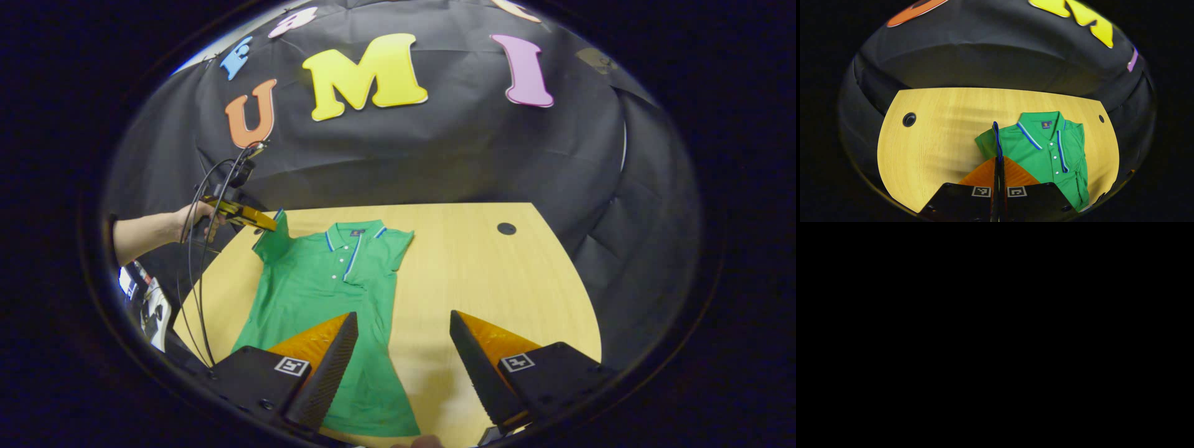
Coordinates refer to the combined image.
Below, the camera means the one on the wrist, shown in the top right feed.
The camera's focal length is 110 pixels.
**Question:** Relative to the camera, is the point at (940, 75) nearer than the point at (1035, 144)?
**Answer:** no

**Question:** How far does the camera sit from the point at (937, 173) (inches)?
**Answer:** 6.8

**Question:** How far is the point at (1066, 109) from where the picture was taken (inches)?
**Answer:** 12.8

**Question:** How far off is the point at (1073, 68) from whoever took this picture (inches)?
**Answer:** 10.2

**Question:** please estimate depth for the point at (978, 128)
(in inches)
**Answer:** 10.1

